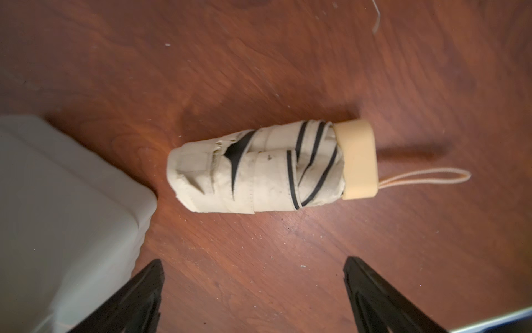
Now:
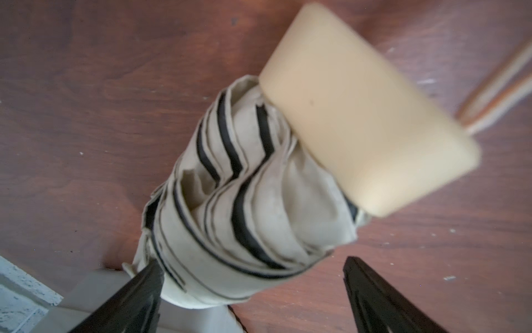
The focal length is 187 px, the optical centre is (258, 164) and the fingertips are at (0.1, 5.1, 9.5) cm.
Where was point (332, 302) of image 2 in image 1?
[230, 258]
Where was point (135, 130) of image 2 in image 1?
[224, 72]
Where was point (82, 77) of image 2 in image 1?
[227, 24]
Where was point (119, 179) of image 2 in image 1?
[174, 81]
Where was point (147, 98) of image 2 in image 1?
[250, 67]
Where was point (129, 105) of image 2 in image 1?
[237, 60]
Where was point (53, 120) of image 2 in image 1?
[176, 15]
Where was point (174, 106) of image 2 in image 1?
[259, 83]
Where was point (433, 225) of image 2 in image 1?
[316, 229]
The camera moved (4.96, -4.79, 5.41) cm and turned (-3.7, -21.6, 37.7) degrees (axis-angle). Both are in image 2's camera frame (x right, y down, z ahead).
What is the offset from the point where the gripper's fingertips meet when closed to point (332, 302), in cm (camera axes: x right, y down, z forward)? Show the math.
In image 1: (230, 258)
Lens distortion: small
Without the rotation = (230, 258) rotated by (3.7, 21.6, -37.7) degrees = (360, 225)
Parallax in y = 225 - 302 = -77 px
Pixels from centre = 225 - 164 = 61 px
Depth = (focal length × move down - pixels from centre × move ahead) / parallax = (187 × (-4.79) - 61 × 5.41) / (-77) = (-895.73 - 330.01) / (-77) = -1225.74 / (-77) = 15.9 cm
Right of the camera ≈ 6.3 cm
Down from the camera ≈ 11.0 cm
Offset = (right, down, depth) - fingertips = (6.3, 11.0, 15.9) - (0.1, 5.1, 9.5) = (6.2, 5.9, 6.4) cm
Would the fingertips close on that exact spot? no
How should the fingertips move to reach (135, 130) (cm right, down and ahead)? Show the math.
In image 1: (224, 72)
Lens distortion: small
Without the rotation = (224, 72) rotated by (3.7, 21.6, -37.7) degrees = (238, 80)
Parallax in x = 238 - 135 = 103 px
Pixels from centre = 238 - 258 = -20 px
Depth = (focal length × move right - pixels from centre × move ahead) / parallax = (187 × 4.96 - (-20) × 5.41) / 103 = (927.52 - (-108.2)) / 103 = 1035.72 / 103 = 10.1 cm
Right of the camera = (x - centre x) × depth / focal length = (135 - 258) × 10.1 / 187 = -6.6 cm
Down from the camera = (y - centre y) × depth / focal length = (130 - 164) × 10.1 / 187 = -1.8 cm
Offset = (right, down, depth) - fingertips = (-6.6, -1.8, 10.1) - (0.1, 5.1, 9.5) = (-6.7, -6.9, 0.6) cm
Would the fingertips close on that exact spot? no
